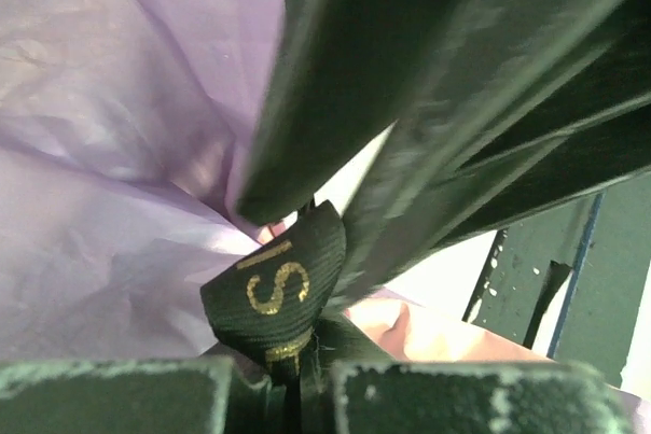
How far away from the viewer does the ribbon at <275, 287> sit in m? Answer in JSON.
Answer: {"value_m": 0.082}
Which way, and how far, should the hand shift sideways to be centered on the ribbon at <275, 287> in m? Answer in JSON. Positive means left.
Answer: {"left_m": 0.003}
